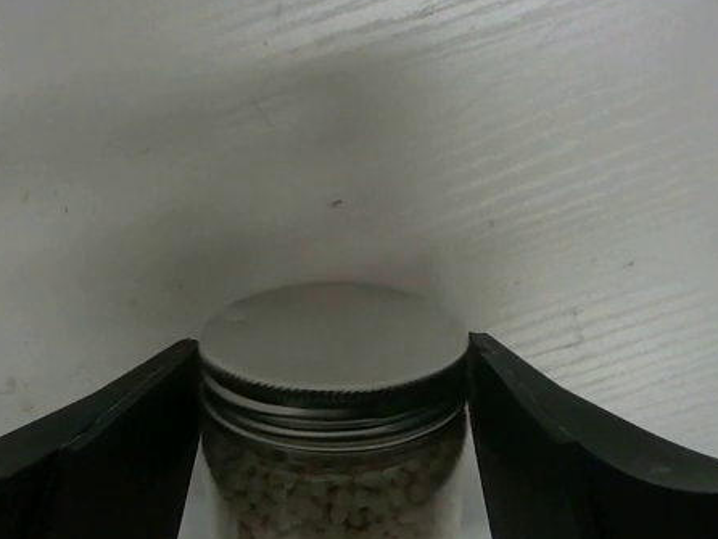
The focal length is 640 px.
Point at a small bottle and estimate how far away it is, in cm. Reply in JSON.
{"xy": [337, 383], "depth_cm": 11.6}
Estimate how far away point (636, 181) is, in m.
0.158
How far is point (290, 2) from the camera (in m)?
0.147
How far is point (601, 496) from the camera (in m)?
0.068
